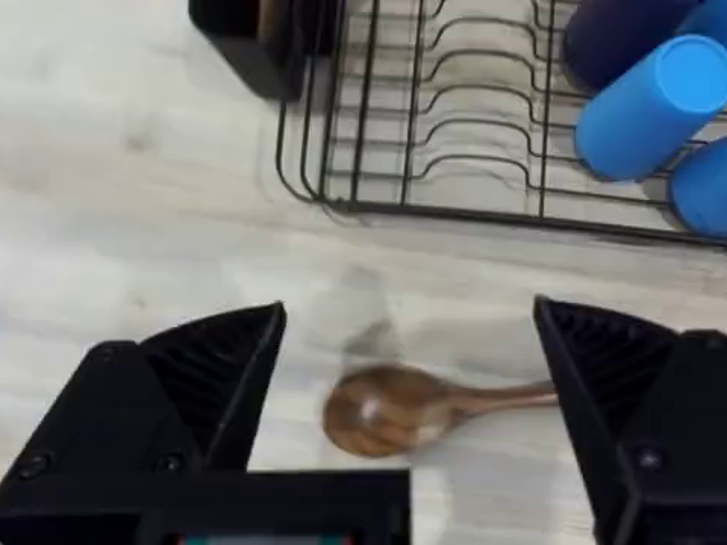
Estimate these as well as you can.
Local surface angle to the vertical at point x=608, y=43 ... 6 degrees
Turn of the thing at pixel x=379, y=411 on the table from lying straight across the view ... 1 degree
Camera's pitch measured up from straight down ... 7 degrees
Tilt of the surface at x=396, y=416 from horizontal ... 9 degrees
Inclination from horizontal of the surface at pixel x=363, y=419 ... 14 degrees
